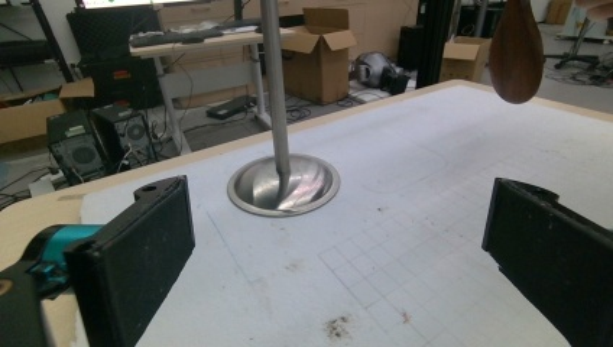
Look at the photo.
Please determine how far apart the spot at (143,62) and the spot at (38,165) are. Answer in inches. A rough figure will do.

About 41 inches.

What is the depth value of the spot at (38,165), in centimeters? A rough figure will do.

190 centimeters.

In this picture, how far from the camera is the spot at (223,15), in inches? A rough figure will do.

Looks like 91 inches.

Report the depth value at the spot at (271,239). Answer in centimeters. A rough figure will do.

Estimated at 34 centimeters.

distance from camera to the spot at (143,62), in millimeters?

About 2456 millimeters from the camera.

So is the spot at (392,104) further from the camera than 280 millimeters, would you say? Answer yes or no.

yes

